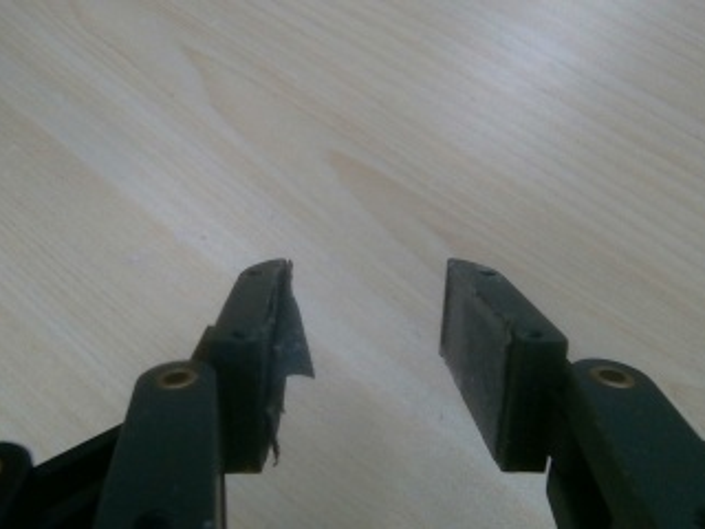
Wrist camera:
Operator: In terms of depth, which comes first from the camera: point (536, 419) or point (188, 89)?
Robot: point (536, 419)
Operator: Let me know the depth of point (551, 71). Use cm.
Robot: 23.0 cm
Operator: Give an estimate of the distance between point (150, 236) and point (551, 71). Use cm.
Robot: 19.5 cm
Operator: Using depth, how far is point (188, 89) from point (536, 419) (cm)?
Robot: 18.6 cm
Operator: Which one is farther, camera-wise: point (443, 34) or point (150, 236)?
Robot: point (443, 34)
Operator: i need the depth for point (56, 366)
Use cm.
Robot: 14.9 cm
Operator: I'd like the distance from the camera to point (690, 371). Use cm.
Robot: 17.8 cm
